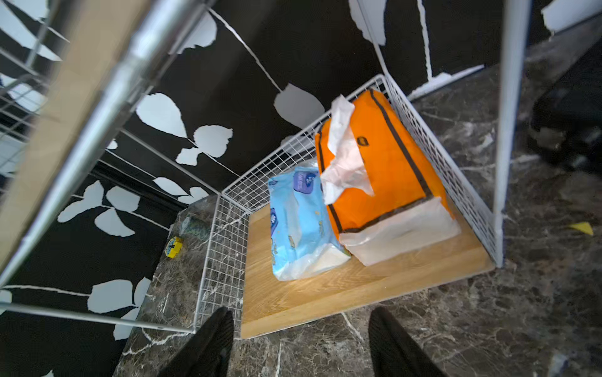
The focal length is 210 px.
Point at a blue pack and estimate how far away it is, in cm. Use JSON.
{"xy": [308, 252], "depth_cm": 21.8}
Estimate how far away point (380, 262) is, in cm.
21.8
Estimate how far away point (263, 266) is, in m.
0.318
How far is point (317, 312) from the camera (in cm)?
23.3
